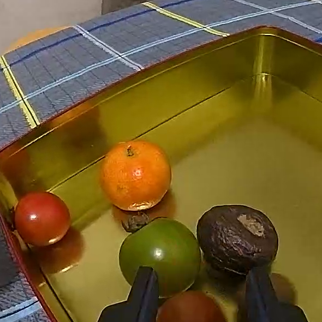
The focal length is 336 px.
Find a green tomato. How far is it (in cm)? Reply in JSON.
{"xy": [159, 255], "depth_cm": 13.7}
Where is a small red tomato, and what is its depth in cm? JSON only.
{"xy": [42, 218], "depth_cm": 16.1}
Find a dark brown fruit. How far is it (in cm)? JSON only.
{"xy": [238, 238], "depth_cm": 14.4}
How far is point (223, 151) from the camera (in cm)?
22.0
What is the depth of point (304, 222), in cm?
18.2
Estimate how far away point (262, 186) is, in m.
0.199
